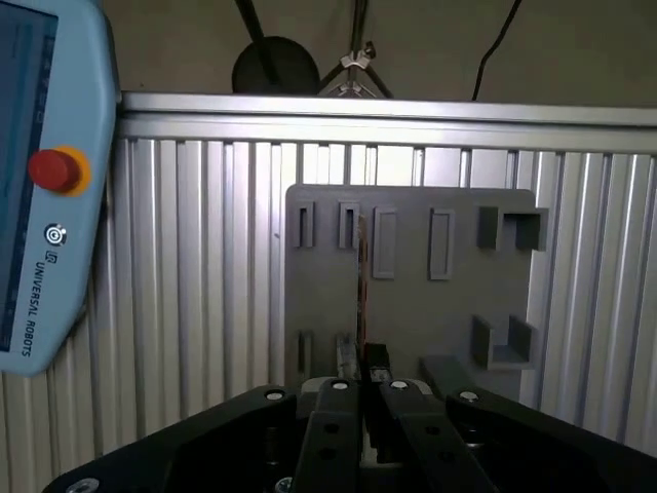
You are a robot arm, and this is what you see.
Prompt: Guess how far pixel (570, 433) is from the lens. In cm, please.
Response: 9.2

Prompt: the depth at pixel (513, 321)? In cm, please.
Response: 34.0

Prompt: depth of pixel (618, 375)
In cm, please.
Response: 35.8

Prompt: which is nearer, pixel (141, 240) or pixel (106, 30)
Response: pixel (106, 30)

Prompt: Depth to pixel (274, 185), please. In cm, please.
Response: 34.0

